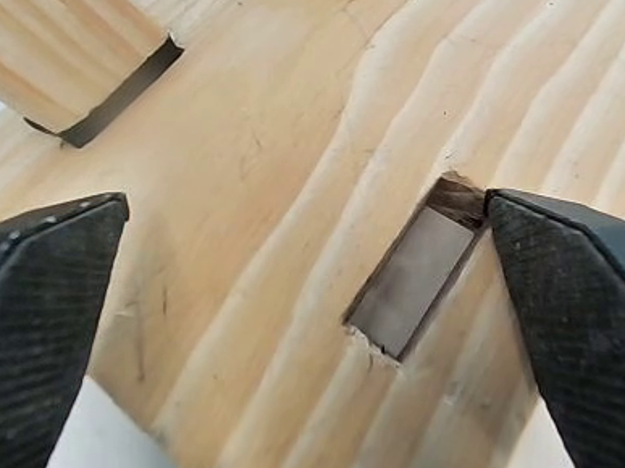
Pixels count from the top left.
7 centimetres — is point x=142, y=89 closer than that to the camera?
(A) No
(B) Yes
(A)

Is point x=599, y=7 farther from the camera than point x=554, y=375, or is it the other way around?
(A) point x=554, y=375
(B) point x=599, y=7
(B)

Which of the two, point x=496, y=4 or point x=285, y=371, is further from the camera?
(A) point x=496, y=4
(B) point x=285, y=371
(A)

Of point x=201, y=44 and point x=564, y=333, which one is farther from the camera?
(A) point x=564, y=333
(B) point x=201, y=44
(B)

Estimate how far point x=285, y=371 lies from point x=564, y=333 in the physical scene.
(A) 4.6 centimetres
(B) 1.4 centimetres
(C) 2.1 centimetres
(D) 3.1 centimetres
(A)

